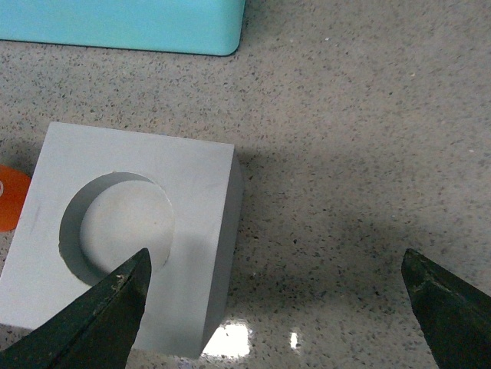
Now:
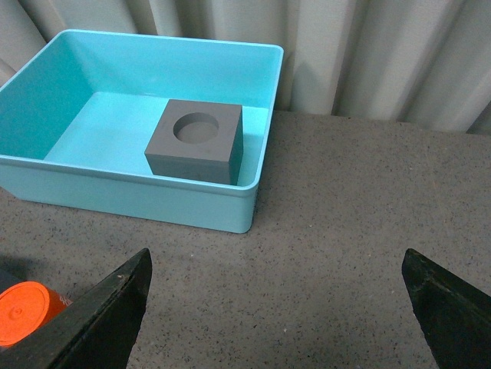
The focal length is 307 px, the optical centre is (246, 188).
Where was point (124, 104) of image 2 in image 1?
out of view
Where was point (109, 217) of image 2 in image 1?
[31, 48]
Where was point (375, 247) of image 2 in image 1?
[422, 64]
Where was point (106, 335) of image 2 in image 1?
on the gripper
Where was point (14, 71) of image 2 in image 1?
out of view
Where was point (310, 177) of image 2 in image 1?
out of view
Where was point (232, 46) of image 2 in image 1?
out of view
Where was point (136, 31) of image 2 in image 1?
out of view
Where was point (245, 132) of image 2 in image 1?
out of view
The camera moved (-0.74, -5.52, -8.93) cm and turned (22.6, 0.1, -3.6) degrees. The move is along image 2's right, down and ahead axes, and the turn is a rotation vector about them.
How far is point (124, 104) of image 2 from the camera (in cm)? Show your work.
Same point in image 1: out of view, so can't triangulate
Depth by eye ≈ 48.4 cm
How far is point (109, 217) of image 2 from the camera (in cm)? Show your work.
Same point in image 1: (31, 48)
Lens distortion: small
Corrected for the turn = (31, 48) rotated by (-22.6, -0.1, 3.6) degrees = (56, 166)
Parallax in x = 56 - 109 = -53 px
Pixels from centre = 56 - 246 = -190 px
Depth = (focal length × move right - pixels from centre × move ahead) / parallax = (307 × (-0.74) - (-190) × (-8.93)) / (-53) = (-227.18 - 1696.7) / (-53) = -1923.88 / (-53) = 36.3 cm
